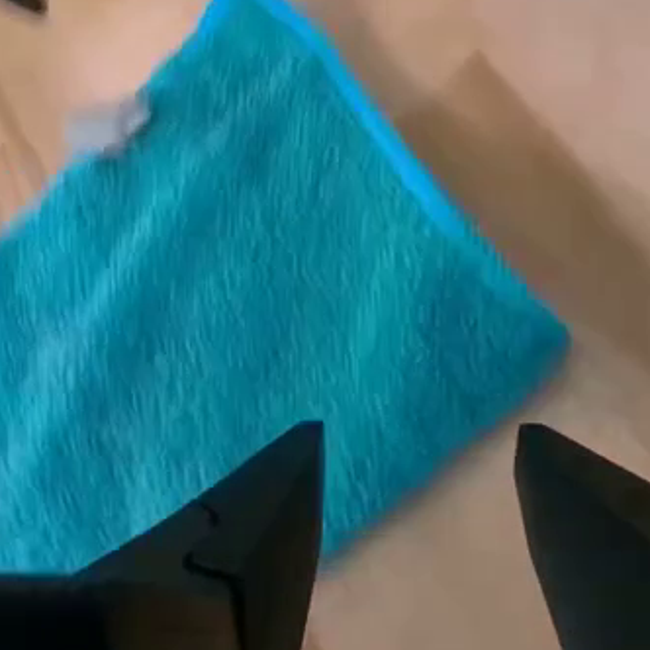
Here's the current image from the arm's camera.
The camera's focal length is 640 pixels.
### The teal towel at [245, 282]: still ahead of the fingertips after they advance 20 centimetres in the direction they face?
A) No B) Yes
A

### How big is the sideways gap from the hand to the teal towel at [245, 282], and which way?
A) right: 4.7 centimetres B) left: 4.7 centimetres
B

